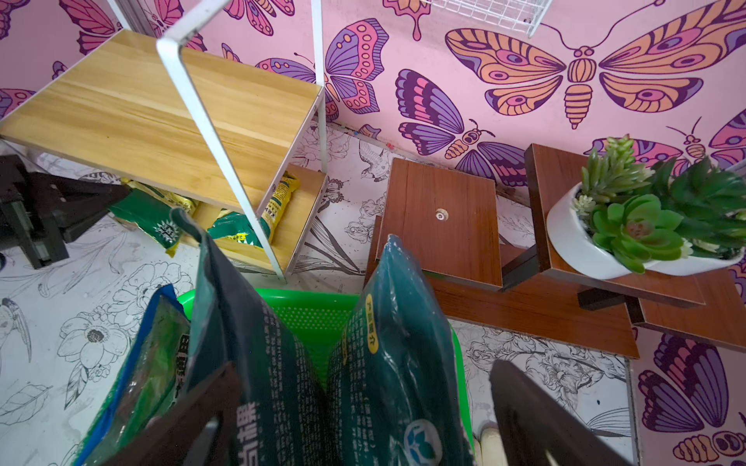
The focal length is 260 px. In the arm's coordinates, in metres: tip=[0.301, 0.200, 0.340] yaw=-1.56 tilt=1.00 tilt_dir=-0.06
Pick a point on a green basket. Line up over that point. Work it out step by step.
Green basket: at (314, 314)
Where the gripper would land: (354, 385)
Error right in the image: about -0.044 m
Error up in the image: about 0.081 m
Image right, in the arm's axes = (cos(yaw), sin(yaw)) = (cos(-1.56), sin(-1.56)) = (0.011, -1.000)
Image up, in the arm's axes = (-sin(yaw), cos(yaw)) = (1.000, 0.011)
Move = error right * image right + error up * image up = -0.044 * (0.011, -1.000) + 0.081 * (1.000, 0.011) = (0.081, 0.045) m
Target = tip + move = (0.301, 0.200) + (0.081, 0.045) = (0.382, 0.245) m
Distance to move = sqrt(0.081^2 + 0.045^2) = 0.093 m
Already lined up (within 0.02 m)? 0.093 >= 0.02, so no
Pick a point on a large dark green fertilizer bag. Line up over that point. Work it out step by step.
Large dark green fertilizer bag: at (392, 387)
Where the gripper would land: (354, 385)
Error right in the image: about 0.017 m
Error up in the image: about -0.002 m
Image right, in the arm's axes = (cos(yaw), sin(yaw)) = (cos(-1.56), sin(-1.56)) = (0.011, -1.000)
Image up, in the arm's axes = (-sin(yaw), cos(yaw)) = (1.000, 0.011)
Move = error right * image right + error up * image up = 0.017 * (0.011, -1.000) + (-0.002) * (1.000, 0.011) = (-0.002, -0.017) m
Target = tip + move = (0.301, 0.200) + (-0.002, -0.017) = (0.299, 0.183) m
Distance to move = sqrt((-0.002)^2 + (-0.017)^2) = 0.017 m
Already lined up (within 0.02 m)? 0.017 < 0.02, so yes
